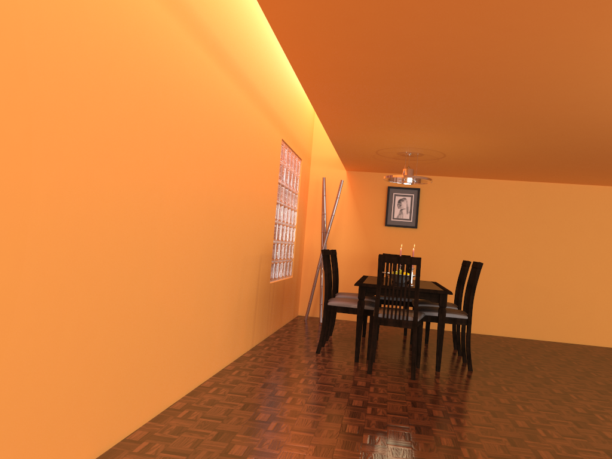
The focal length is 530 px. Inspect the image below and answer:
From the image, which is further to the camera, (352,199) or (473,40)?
(352,199)

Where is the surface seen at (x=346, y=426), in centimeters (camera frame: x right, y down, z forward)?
(19, 91, 245)

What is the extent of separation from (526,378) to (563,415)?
86 centimetres

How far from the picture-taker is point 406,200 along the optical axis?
5.99 meters

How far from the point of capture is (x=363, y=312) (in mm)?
3861

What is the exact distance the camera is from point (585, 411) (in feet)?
9.97

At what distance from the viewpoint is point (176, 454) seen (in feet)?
6.51

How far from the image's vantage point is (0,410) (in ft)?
4.57

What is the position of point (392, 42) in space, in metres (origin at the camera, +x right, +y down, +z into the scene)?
(0.37, -0.80, 2.26)

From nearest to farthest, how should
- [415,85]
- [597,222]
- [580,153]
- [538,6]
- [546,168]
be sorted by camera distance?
[538,6] → [415,85] → [580,153] → [546,168] → [597,222]

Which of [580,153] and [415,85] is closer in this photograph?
[415,85]

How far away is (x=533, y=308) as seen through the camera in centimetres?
575

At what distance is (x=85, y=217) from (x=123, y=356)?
0.62 m

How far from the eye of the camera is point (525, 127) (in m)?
3.50

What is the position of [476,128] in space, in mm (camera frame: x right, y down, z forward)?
(1170, -694, 3633)

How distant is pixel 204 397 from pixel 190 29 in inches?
71.0

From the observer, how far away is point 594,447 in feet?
7.99

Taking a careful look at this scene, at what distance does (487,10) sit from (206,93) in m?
1.41

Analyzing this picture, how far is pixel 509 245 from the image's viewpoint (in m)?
5.82

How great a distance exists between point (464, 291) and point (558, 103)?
3.28m

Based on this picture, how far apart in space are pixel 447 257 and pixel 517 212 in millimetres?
897

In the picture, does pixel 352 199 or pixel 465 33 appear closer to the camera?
pixel 465 33

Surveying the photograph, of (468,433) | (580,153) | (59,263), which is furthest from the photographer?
(580,153)
